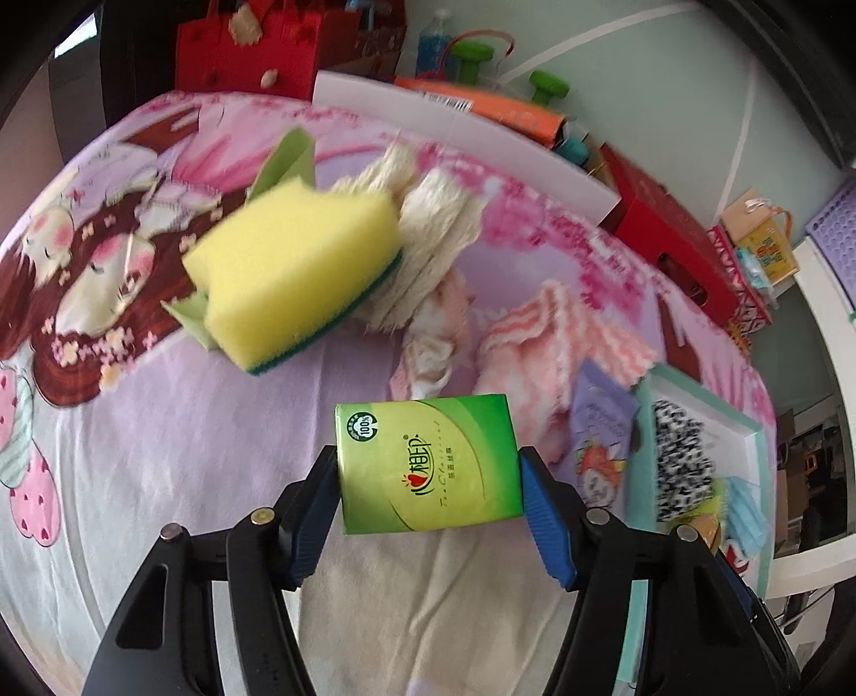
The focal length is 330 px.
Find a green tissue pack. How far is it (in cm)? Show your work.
Location: (426, 464)
Opposite edges: (338, 470), (517, 458)
Size in the image = sqrt((517 - 338)^2 + (470 - 458)^2) = 179 px
Real size ≈ 6.2 cm
Depth = focal length * real size / size in the image = 330 * 6.2 / 179 = 11.4 cm
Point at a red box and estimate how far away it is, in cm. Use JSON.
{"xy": [658, 228], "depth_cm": 37.0}
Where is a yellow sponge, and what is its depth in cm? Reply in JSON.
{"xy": [287, 264], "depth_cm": 9.2}
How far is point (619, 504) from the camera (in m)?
0.18
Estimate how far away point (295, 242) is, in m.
0.10
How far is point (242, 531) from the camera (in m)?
0.07
